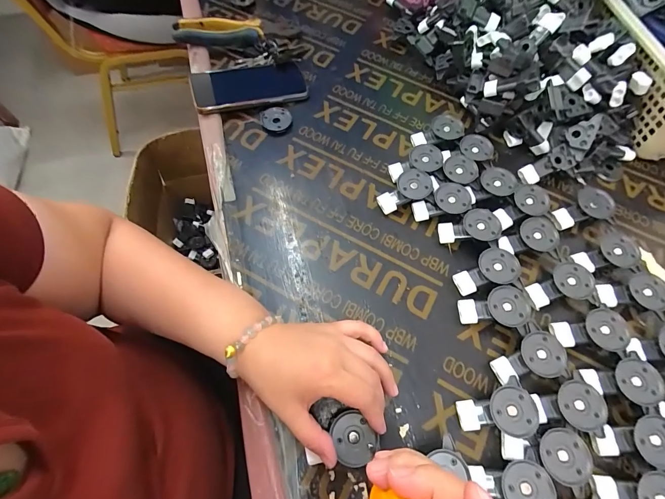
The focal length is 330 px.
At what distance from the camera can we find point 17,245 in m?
0.254

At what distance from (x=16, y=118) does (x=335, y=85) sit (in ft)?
4.806

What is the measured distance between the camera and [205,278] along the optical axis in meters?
0.342

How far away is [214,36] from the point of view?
0.501m

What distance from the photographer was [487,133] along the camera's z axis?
0.475 m

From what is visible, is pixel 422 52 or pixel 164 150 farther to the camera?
pixel 164 150

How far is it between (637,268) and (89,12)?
4.223 feet

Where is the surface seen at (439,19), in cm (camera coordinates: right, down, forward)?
(16.7, -36.0, 51.5)

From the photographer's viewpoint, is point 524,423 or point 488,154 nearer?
point 524,423

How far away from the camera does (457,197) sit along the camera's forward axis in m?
0.400

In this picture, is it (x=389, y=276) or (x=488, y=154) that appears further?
(x=488, y=154)

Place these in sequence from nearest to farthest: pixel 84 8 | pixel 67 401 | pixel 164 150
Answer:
1. pixel 67 401
2. pixel 164 150
3. pixel 84 8

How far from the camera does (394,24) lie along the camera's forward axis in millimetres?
546

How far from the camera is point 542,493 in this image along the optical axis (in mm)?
276

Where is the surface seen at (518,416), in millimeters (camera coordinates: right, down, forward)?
(171, 153, 301)

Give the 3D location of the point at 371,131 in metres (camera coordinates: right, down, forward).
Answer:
(0.056, -0.169, 0.470)

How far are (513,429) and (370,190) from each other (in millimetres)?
298

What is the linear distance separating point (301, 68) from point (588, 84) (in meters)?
0.394

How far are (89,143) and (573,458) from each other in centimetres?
162.1

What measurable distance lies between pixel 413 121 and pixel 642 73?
284 mm

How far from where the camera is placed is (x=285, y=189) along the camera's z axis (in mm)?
425

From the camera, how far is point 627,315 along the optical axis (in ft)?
1.231

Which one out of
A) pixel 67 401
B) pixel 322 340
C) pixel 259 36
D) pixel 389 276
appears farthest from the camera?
pixel 259 36
